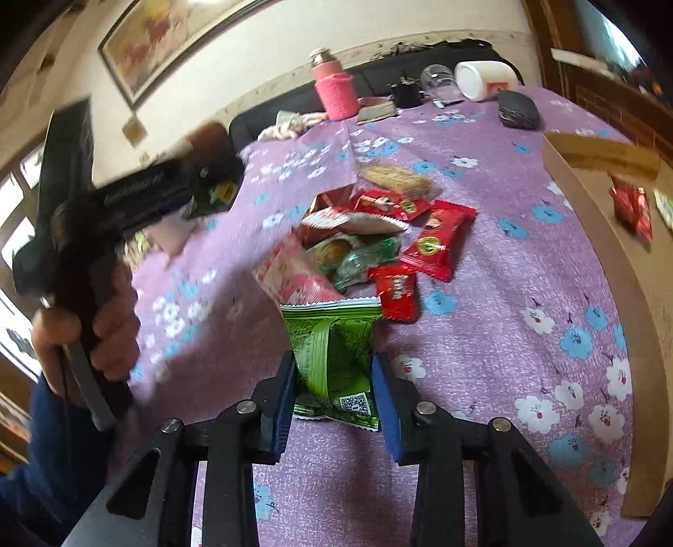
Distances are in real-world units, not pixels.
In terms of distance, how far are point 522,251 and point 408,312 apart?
0.093m

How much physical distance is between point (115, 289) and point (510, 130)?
1.476ft

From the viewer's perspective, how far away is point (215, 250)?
298 mm

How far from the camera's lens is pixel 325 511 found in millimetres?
90

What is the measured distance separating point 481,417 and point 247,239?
0.273 metres

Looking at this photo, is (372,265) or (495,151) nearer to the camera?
(372,265)

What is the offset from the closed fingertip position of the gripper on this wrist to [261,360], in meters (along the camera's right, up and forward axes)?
(-0.048, -0.011, 0.036)

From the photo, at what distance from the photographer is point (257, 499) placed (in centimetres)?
10.2

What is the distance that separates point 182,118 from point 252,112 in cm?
74.6

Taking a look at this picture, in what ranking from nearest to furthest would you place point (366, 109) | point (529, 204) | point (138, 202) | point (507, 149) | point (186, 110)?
point (138, 202)
point (529, 204)
point (507, 149)
point (366, 109)
point (186, 110)

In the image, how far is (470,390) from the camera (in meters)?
0.105

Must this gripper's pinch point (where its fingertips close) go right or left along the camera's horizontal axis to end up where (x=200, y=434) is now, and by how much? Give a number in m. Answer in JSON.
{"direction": "left", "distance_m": 0.044}

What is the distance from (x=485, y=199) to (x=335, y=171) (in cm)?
18.8

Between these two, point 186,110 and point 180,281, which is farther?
point 186,110

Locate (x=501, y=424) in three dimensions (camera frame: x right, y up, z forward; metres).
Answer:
(0.054, -0.043, 0.062)

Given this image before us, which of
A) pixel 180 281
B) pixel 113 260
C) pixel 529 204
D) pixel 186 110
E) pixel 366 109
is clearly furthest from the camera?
pixel 186 110

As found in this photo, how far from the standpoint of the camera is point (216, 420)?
0.069 m

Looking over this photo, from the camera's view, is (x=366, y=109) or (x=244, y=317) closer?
(x=244, y=317)

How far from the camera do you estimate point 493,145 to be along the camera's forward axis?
0.225m

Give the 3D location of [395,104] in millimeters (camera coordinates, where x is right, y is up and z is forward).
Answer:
(134, 398, 436)

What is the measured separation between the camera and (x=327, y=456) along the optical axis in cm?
11.0

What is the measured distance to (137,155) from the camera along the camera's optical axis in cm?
177.8

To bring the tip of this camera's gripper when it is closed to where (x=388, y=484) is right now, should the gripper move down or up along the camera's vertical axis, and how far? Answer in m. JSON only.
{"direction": "down", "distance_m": 0.051}

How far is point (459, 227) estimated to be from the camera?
0.525 feet

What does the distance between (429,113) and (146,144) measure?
8.489ft

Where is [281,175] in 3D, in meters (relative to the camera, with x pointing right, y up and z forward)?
(-0.080, 0.180, 0.373)

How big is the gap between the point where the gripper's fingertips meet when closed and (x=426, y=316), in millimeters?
57
